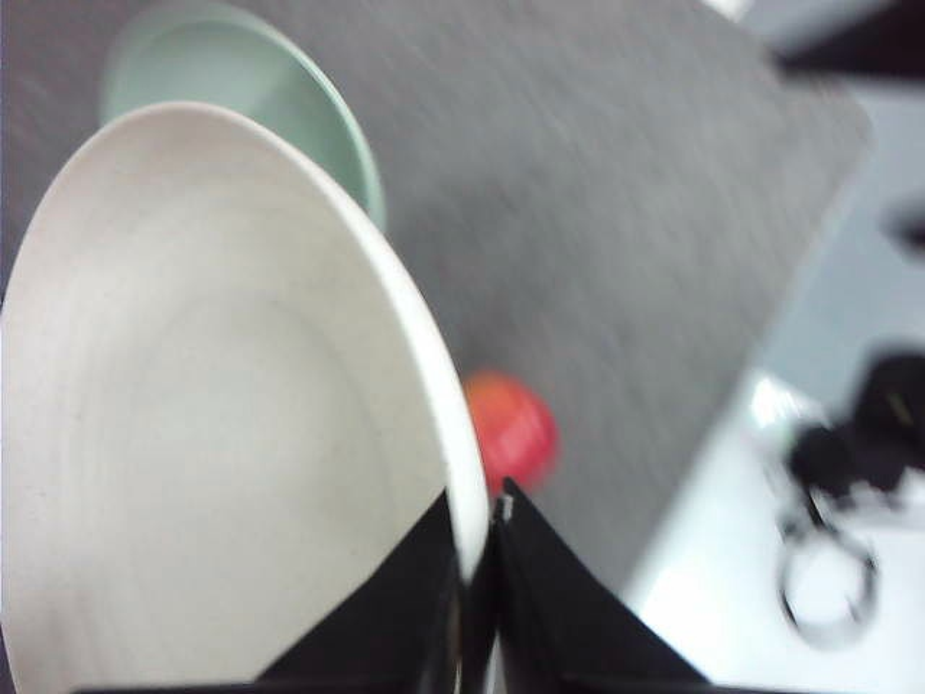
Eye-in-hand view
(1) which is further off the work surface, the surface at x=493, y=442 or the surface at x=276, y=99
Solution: surface at x=276, y=99
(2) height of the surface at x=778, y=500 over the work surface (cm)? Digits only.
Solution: 0.0
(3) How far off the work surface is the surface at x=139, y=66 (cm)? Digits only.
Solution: 12.7
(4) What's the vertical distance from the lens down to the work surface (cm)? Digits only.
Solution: 45.3
